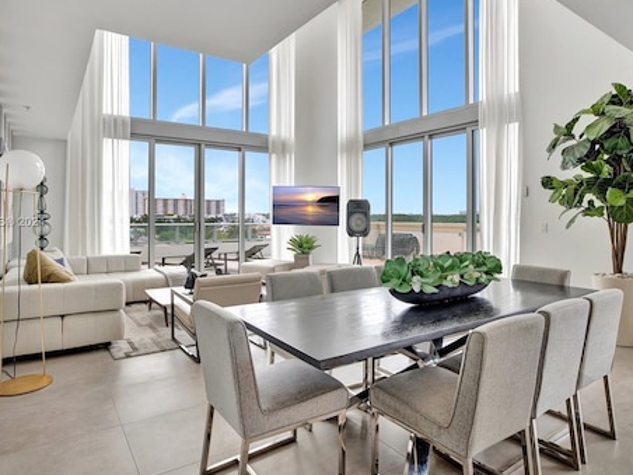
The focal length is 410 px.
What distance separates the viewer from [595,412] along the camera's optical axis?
2.64 m

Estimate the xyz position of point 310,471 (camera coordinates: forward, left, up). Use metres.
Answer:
(2.05, 0.03, -1.14)

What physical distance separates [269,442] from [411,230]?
4.82 metres

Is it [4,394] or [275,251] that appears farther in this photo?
[275,251]

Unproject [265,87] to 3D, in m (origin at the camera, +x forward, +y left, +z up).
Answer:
(8.29, 1.05, 3.08)

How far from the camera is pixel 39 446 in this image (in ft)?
7.49

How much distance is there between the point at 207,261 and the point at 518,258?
206 inches

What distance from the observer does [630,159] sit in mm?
3788

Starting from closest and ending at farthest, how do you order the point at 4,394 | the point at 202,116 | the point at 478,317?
the point at 478,317 < the point at 4,394 < the point at 202,116

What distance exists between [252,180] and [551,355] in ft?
22.9

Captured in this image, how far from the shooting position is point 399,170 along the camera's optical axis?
6.81 metres

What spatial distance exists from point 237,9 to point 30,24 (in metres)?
1.36

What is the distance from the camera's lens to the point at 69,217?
6443mm

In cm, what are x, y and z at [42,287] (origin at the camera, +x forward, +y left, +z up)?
(358, 239, -43)

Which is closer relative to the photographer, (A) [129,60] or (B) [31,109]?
(B) [31,109]

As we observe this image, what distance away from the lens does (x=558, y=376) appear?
1.86 metres

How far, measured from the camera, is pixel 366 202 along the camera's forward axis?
6.31m

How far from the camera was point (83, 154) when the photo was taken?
6419 millimetres

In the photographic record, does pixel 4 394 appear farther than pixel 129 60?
No

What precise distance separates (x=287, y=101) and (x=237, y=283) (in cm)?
563

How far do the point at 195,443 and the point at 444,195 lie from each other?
4.84 meters

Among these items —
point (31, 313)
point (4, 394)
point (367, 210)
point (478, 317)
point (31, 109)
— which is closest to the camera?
point (478, 317)

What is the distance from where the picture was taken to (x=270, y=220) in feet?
26.4
